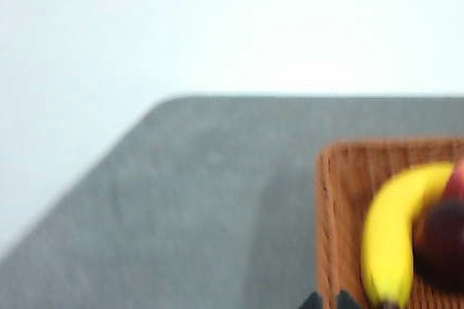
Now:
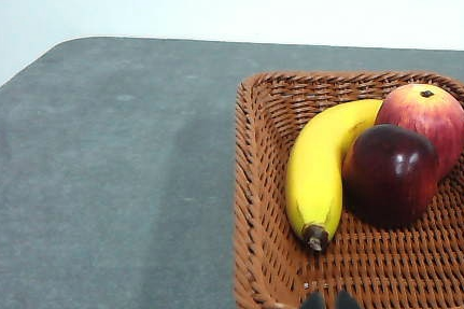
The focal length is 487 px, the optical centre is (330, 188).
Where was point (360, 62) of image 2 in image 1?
[428, 114]
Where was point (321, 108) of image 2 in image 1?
[392, 173]
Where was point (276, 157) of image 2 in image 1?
[351, 225]
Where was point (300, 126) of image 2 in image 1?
[373, 191]
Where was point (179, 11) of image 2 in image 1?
[260, 70]
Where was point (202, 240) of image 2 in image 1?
[286, 302]
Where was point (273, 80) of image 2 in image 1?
[348, 149]
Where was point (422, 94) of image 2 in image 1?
out of view
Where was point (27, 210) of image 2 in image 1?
[138, 270]
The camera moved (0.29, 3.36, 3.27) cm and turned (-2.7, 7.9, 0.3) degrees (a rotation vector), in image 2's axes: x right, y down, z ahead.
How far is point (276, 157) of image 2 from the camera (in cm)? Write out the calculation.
Match in image 1: (351, 225)
Lens distortion: small
Corrected for the turn = (351, 225) rotated by (2.7, -7.9, -0.3) degrees = (284, 202)
Disparity in y = 202 − 157 = 45 px
Pixels from centre = 202 − 188 = 14 px
Depth = (focal length × move down − pixels from centre × move ahead) ÷ disparity = (487 × 3.36 − 14 × 3.27) ÷ 45 = (1636.32 − 45.78) ÷ 45 = 1590.54 ÷ 45 = 35.3 cm
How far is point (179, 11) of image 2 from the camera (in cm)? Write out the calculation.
Match in image 1: (260, 70)
Lens distortion: small
Corrected for the turn = (260, 70) rotated by (2.7, -7.9, -0.3) degrees = (188, 42)
Disparity in y = 42 − 11 = 31 px
Pixels from centre = 42 − 188 = -146 px
Depth = (focal length × move down − pixels from centre × move ahead) ÷ disparity = (487 × 3.36 − (-146) × 3.27) ÷ 31 = (1636.32 − (-477.42)) ÷ 31 = 2113.74 ÷ 31 = 68.2 cm
